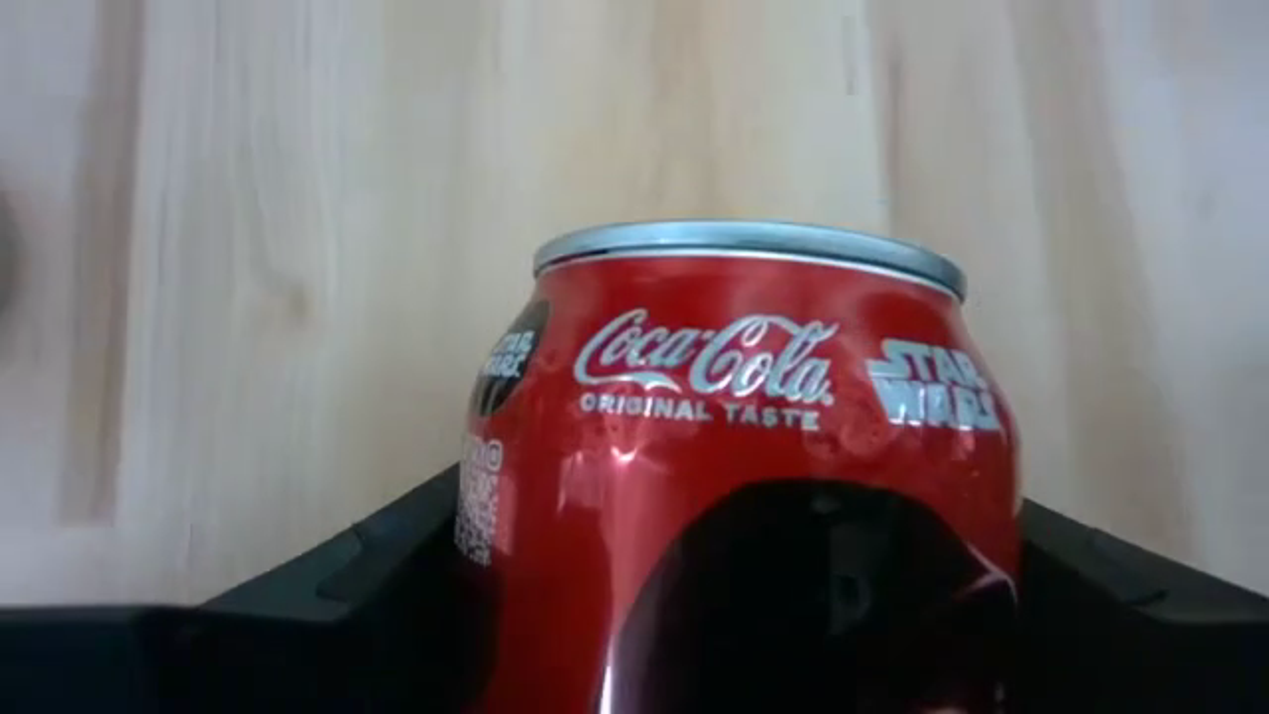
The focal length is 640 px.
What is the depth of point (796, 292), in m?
0.07
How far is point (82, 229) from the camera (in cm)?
13.8
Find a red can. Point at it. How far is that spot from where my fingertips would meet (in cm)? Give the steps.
Where the fingertips would meet: pixel (700, 476), depth ≈ 11.0 cm
Red can: pixel (738, 538), depth ≈ 5.9 cm
Ahead = object depth - fingertip depth = 5.9 - 11.0 = -5.1 cm
Right of the fingertips ≈ -0.1 cm
Down from the fingertips ≈ -0.3 cm
Distance = sqrt(ahead^2 + right^2 + down^2) = sqrt((-5.1)^2 + (-0.1)^2 + (-0.3)^2) = 5.1 cm
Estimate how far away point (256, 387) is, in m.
0.14
